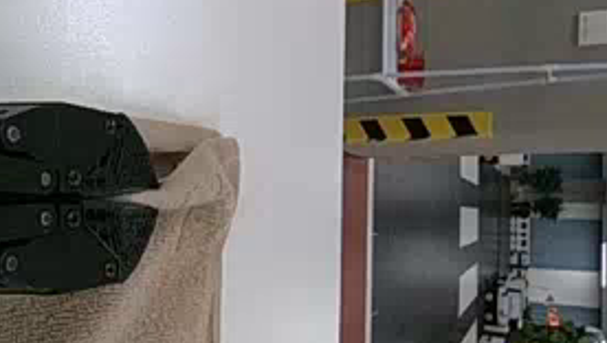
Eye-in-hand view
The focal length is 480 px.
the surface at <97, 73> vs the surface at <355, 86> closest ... the surface at <97, 73>
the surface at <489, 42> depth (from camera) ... 1.9 meters
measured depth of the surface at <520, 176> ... 14.1 meters
